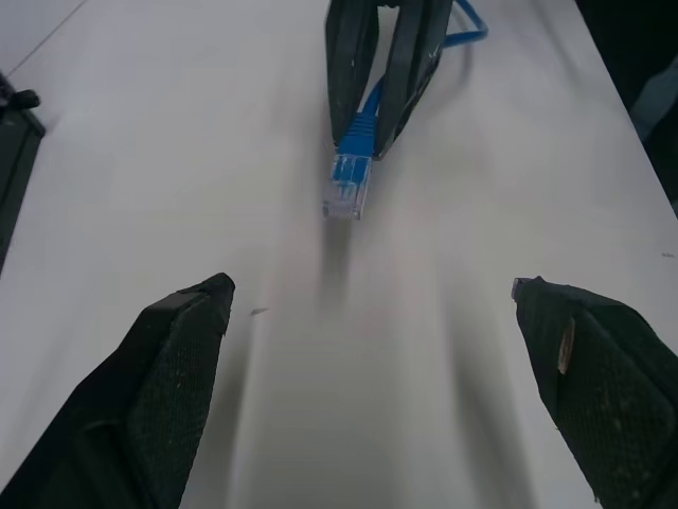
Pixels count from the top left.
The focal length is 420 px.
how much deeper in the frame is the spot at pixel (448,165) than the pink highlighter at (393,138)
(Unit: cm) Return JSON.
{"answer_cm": null}
is there a plug here
Return JSON.
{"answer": true}
